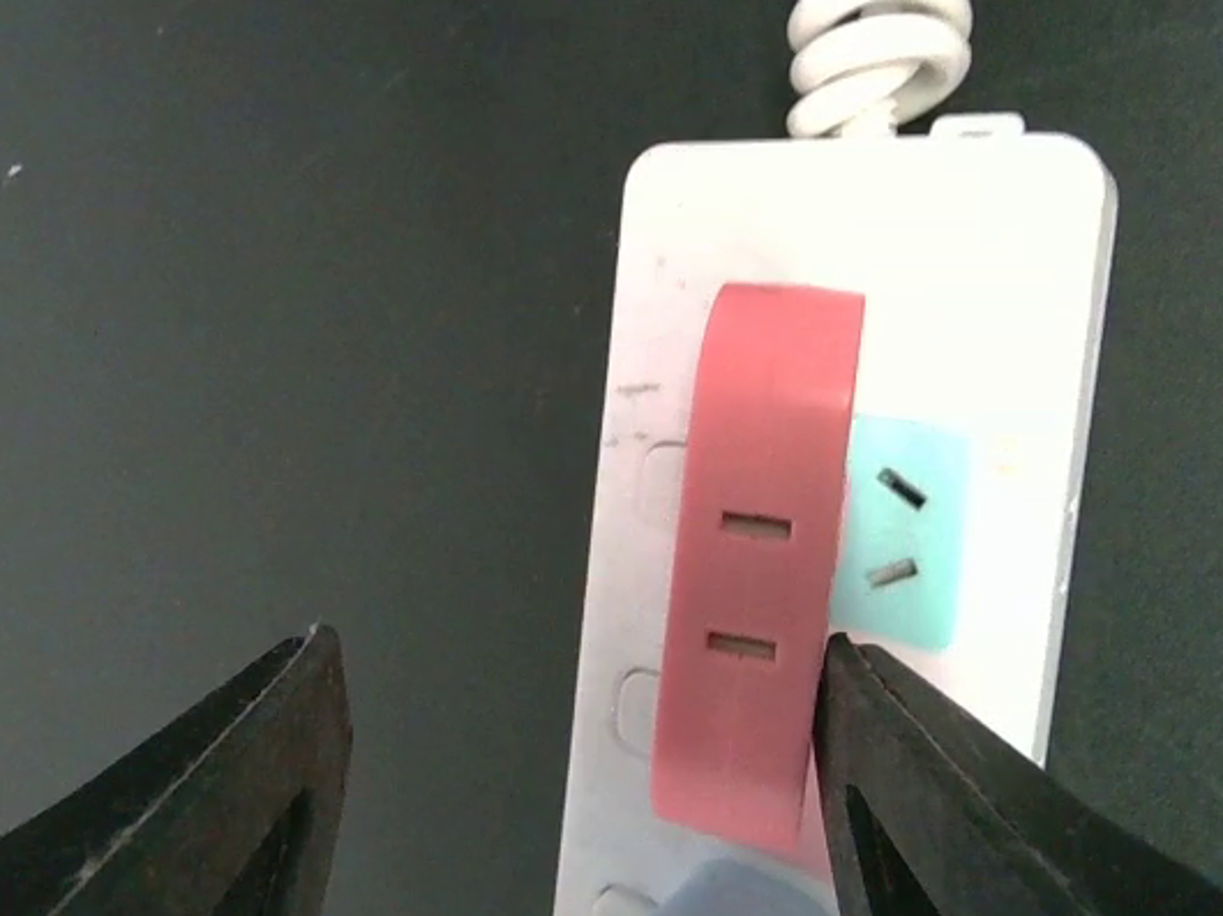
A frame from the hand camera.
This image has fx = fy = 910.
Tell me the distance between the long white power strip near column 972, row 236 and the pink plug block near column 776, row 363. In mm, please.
53 mm

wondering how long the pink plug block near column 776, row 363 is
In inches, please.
2.5 in

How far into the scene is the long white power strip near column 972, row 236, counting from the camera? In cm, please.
13.3 cm

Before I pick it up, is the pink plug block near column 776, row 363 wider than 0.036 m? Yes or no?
No

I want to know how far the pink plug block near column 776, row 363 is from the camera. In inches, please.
3.9 in

